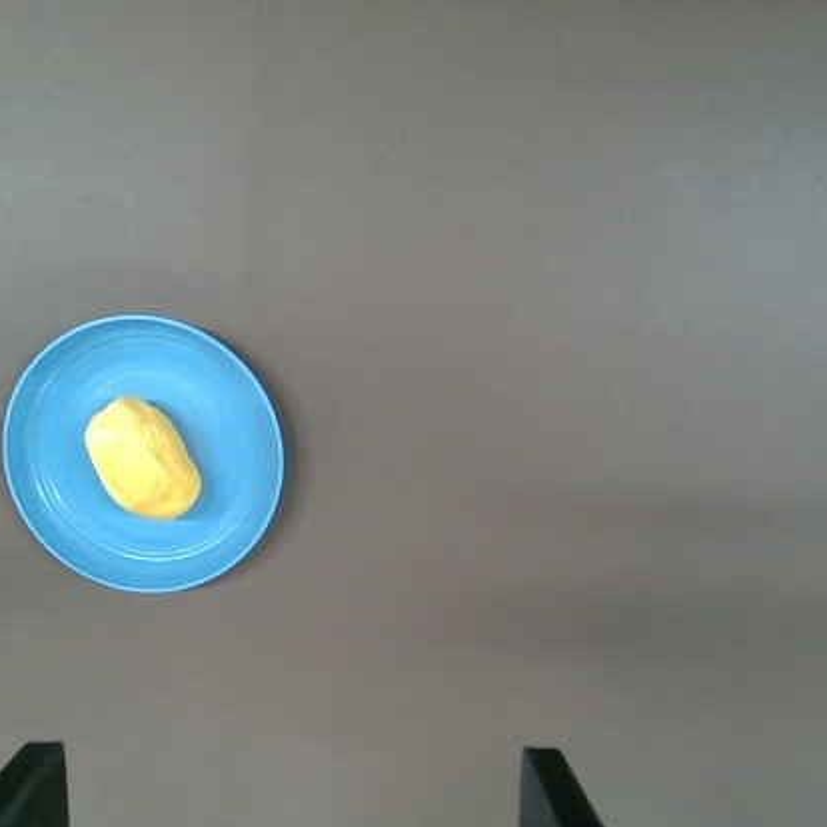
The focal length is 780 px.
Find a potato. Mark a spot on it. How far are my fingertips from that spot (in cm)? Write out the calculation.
Where the fingertips would meet: at (301, 764), depth ≈ 16.4 cm
Potato: at (142, 458), depth ≈ 51.5 cm
Ahead = object depth - fingertip depth = 51.5 - 16.4 = 35.1 cm
Right of the fingertips ≈ -12.9 cm
Down from the fingertips ≈ -7.6 cm
Straight-line distance = √(ahead² + right² + down²) = √(35.1² + (-12.9)² + (-7.6)²) = 38.2 cm
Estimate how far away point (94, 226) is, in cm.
53.5
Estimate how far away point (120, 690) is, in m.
0.61
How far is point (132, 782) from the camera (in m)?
0.62
